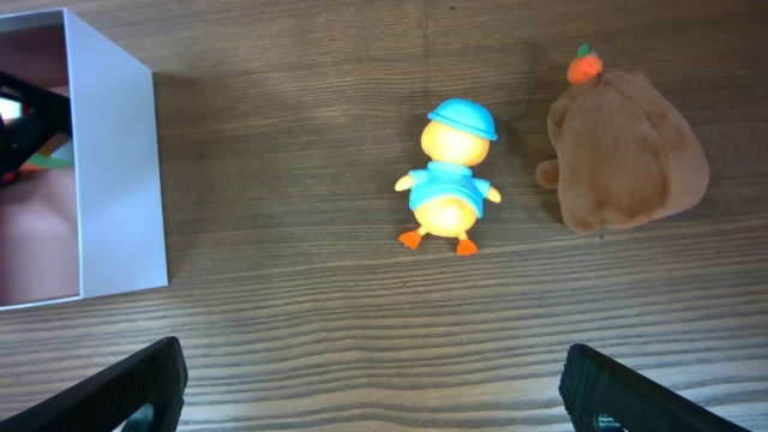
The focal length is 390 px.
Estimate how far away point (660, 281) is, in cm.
30.9
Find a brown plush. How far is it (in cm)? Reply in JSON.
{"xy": [628, 173], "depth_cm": 24.2}
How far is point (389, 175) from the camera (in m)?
0.324
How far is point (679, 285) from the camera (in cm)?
30.8
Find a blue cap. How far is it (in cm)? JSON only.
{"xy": [462, 114], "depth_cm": 27.8}
